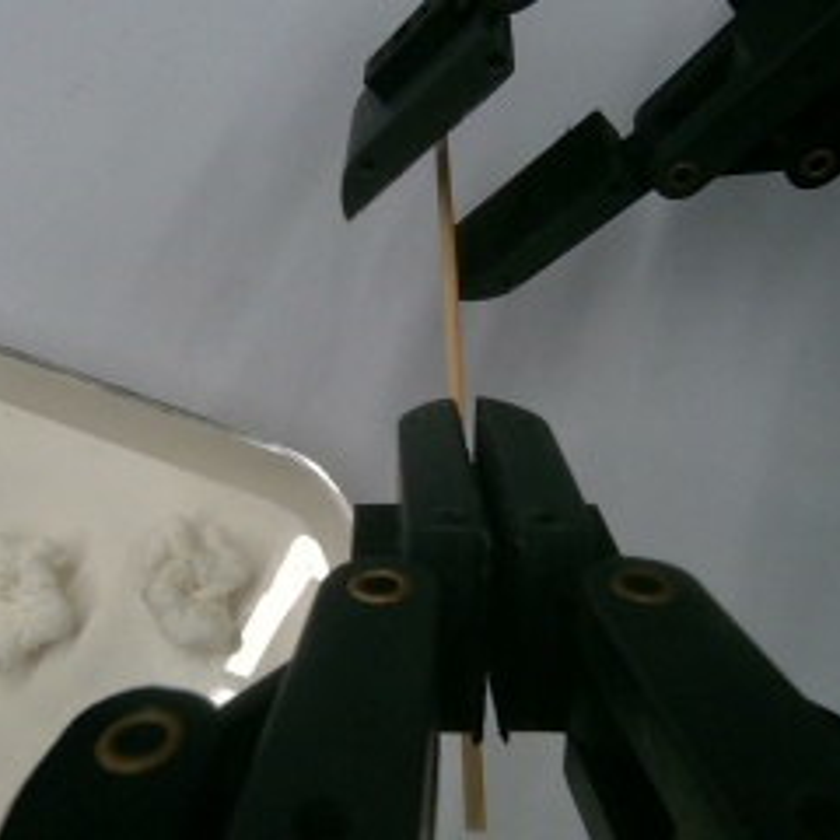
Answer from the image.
> From the camera's view, to reach the white cotton wad @ (190, 568), which way must the wooden skewer @ (453, 260) travel horizontally?
left
> Is the white cotton wad @ (190, 568) narrow enough to go between the gripper's fingers at their full opening of 0.049 meters?
Yes.
> Using the white cotton wad @ (190, 568) as the origin, is the wooden skewer @ (453, 260) up or down along the image's vertical axis?
up
